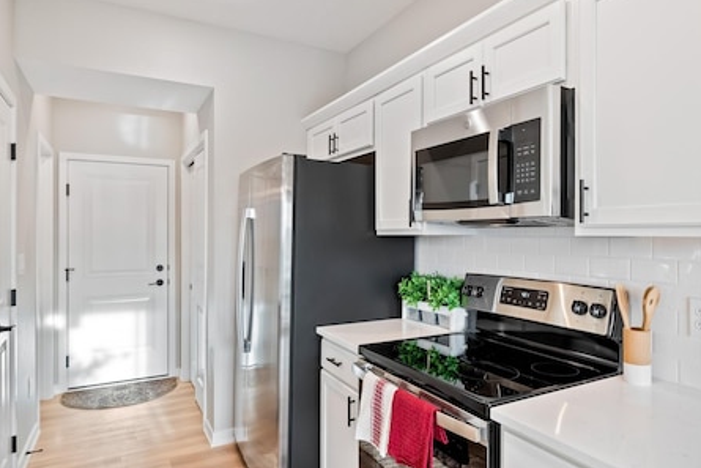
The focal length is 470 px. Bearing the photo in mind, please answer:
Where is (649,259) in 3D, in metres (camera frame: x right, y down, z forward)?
(1.02, 0.09, 1.56)

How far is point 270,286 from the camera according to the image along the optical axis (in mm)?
2563

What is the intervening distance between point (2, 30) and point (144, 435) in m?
2.66

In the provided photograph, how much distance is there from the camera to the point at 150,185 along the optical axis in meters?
4.70

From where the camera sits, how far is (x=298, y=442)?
8.11ft

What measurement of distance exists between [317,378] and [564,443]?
1590mm

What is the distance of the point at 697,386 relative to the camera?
4.69 ft

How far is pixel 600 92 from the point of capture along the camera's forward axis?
1403mm

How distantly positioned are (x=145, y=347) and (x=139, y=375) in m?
0.27

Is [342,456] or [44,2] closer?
[342,456]

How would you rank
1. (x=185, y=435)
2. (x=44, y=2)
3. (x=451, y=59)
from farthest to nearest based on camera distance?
(x=185, y=435)
(x=44, y=2)
(x=451, y=59)

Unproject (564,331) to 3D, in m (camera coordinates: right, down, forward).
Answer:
(0.85, 0.39, 1.84)

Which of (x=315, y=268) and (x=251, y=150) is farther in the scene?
(x=251, y=150)

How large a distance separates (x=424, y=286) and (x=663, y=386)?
1.24 meters

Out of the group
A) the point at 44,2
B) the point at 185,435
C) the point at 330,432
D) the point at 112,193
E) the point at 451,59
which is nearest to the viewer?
the point at 451,59

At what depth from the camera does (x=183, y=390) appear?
440 cm

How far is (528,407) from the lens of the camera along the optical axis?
135cm

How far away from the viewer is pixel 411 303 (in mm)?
2583

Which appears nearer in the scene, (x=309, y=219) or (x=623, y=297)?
(x=623, y=297)

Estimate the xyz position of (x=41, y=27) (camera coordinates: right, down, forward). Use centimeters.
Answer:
(-180, -121, 286)

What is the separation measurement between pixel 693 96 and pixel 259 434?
254 centimetres

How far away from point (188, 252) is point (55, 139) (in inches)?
59.3

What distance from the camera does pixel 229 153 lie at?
3.32 meters
